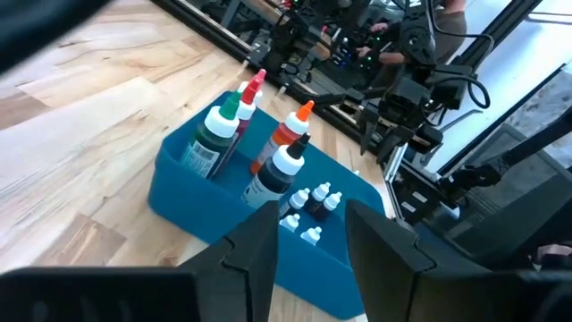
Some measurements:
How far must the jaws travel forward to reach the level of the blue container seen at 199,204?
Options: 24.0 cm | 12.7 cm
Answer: 12.7 cm
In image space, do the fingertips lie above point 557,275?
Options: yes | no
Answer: yes
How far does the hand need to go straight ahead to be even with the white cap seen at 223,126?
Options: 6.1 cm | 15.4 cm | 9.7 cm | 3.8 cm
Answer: 15.4 cm
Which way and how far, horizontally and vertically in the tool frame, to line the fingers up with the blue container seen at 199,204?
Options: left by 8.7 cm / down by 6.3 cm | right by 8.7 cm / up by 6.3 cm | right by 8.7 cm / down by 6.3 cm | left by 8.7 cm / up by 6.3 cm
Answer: left by 8.7 cm / down by 6.3 cm
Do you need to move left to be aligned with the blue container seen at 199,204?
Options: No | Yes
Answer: Yes
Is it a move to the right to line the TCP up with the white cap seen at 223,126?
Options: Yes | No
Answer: No
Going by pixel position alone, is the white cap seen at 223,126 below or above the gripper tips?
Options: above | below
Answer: above
